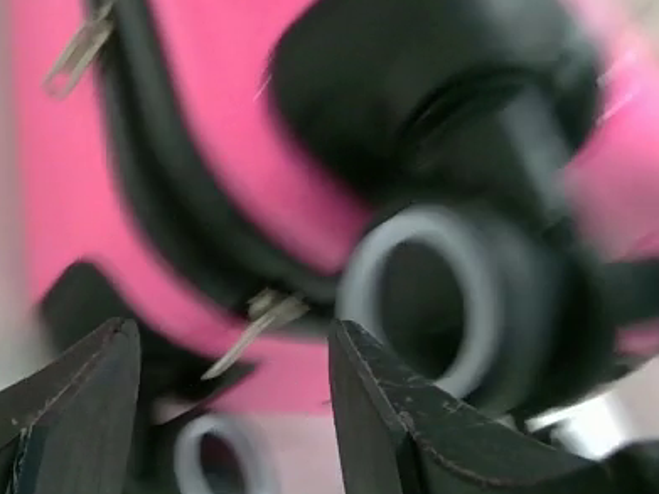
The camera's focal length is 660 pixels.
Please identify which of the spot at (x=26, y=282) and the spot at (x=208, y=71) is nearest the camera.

spot at (x=208, y=71)

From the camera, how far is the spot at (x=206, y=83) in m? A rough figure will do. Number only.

0.21

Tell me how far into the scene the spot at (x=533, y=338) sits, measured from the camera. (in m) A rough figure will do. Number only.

0.16

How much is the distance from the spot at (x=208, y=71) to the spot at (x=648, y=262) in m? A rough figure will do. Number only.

0.15

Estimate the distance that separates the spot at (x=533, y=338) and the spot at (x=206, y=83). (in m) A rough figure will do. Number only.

0.12

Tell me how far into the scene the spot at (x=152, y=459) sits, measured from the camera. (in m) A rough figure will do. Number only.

0.24

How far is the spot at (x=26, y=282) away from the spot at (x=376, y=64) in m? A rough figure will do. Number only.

0.19

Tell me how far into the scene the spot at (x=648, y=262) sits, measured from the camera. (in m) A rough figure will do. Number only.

0.21

